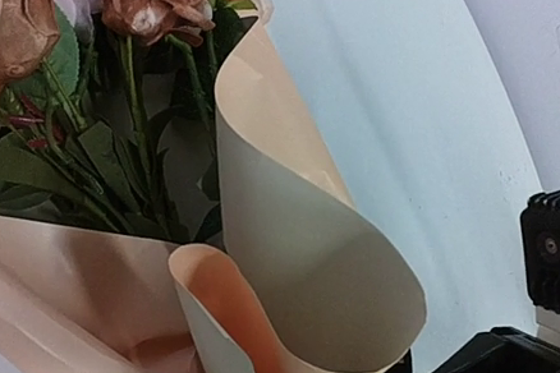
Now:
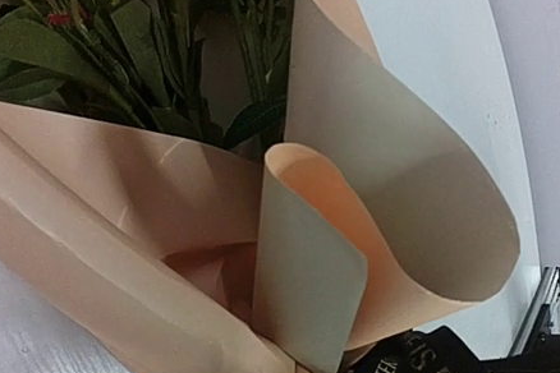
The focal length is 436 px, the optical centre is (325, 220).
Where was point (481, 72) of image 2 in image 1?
[487, 128]
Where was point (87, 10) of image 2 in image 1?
[64, 133]
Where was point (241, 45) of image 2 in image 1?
[210, 145]
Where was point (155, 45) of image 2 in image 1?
[119, 159]
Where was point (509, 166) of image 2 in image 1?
hidden
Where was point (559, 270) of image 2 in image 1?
out of view
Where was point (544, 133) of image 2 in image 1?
out of view
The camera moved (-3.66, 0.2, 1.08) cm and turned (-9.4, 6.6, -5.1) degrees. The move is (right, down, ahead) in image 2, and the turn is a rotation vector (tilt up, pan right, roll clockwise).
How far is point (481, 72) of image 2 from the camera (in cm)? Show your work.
In image 1: (487, 128)
Lens distortion: too large to triangulate
Depth by eye: about 49.6 cm
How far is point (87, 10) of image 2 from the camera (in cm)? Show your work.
In image 1: (64, 133)
Lens distortion: too large to triangulate
Depth by eye: about 11.3 cm
